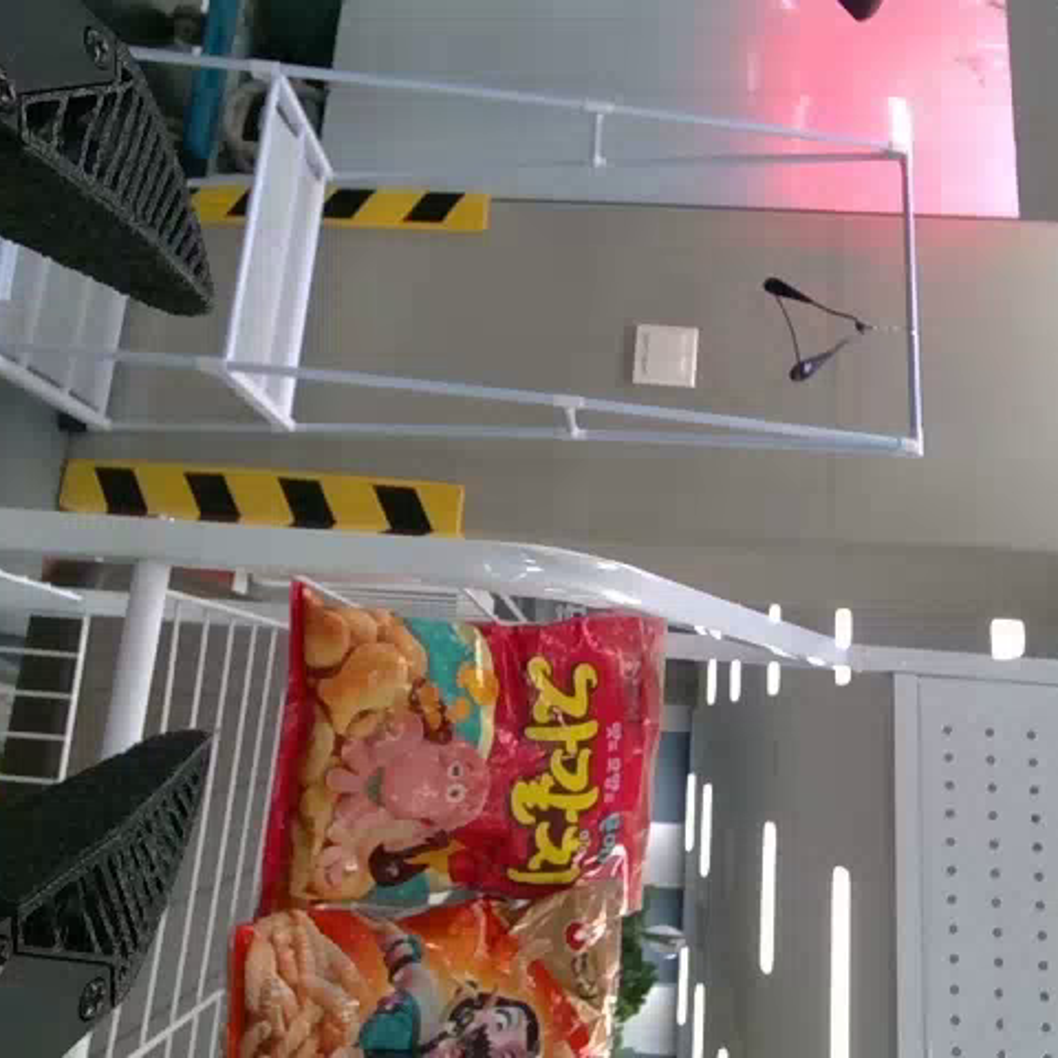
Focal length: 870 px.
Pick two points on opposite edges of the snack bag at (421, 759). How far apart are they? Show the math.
Actual size ~ 21.0 cm
Edge pixels: (281, 748), (650, 778)
Size in the image = sqrt((650 - 281)**2 + (778 - 748)**2) = 370 px
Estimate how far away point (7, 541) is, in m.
0.303
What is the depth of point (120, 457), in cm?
173.3
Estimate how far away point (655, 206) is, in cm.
177.7
